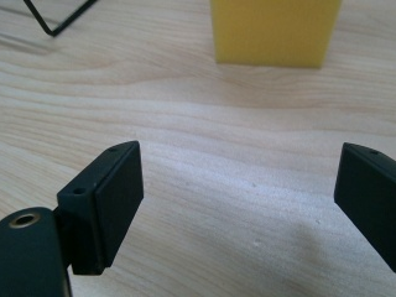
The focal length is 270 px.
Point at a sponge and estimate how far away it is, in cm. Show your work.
Pixel: (273, 31)
Endpoints: (213, 34), (331, 34)
Size in pixels = 331 - 213 = 118 px
Actual size ~ 6.7 cm
Distance from the camera = focal length * actual size / size in pixels = 270 * 6.7 / 118 = 15.3 cm
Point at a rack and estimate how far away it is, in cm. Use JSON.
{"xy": [53, 33], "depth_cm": 21.1}
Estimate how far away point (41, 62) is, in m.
0.199
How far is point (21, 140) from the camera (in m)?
0.163
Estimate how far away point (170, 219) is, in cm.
13.0
